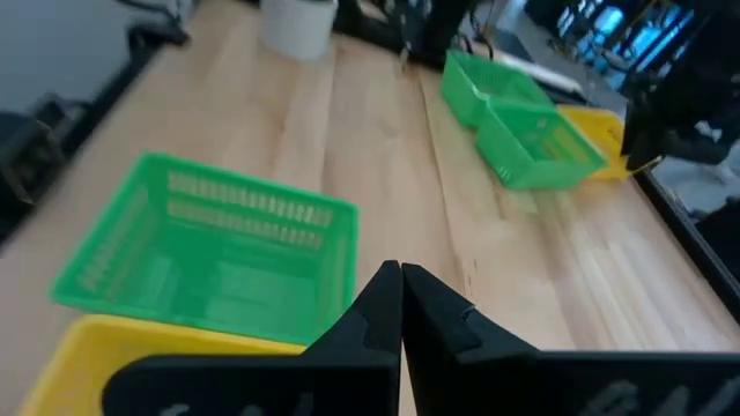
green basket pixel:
<208, 249>
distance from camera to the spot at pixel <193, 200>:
0.277 meters
